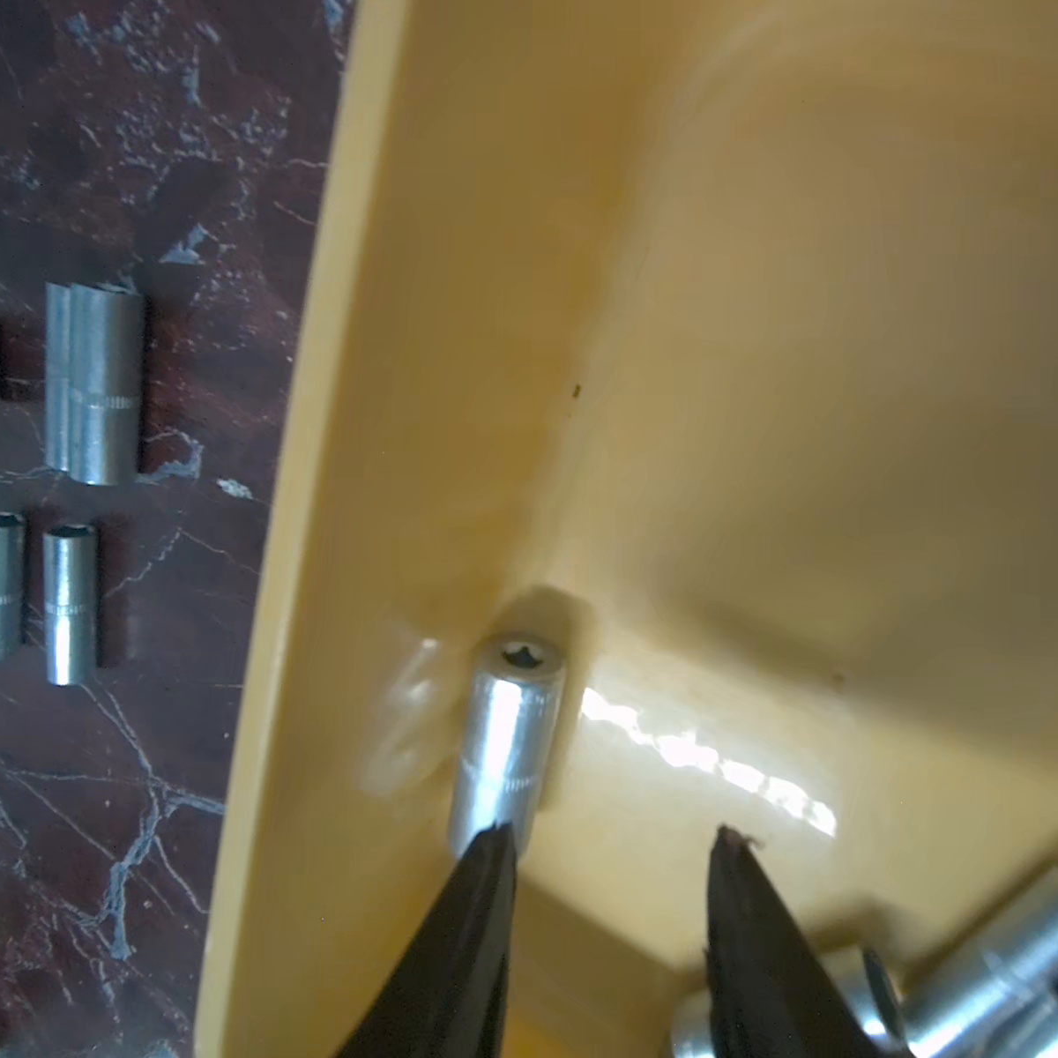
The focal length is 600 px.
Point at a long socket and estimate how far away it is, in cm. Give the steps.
Pixel: (67, 541)
Opposite edges: (70, 524), (70, 684)
Size in pixels = 684 − 524 = 160 px
Actual size ≈ 4.7 cm
Depth = focal length × actual size ÷ size in pixels = 600 × 4.7 ÷ 160 = 17.6 cm
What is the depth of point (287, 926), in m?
0.102
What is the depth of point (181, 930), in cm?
20.4
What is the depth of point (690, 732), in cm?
13.2
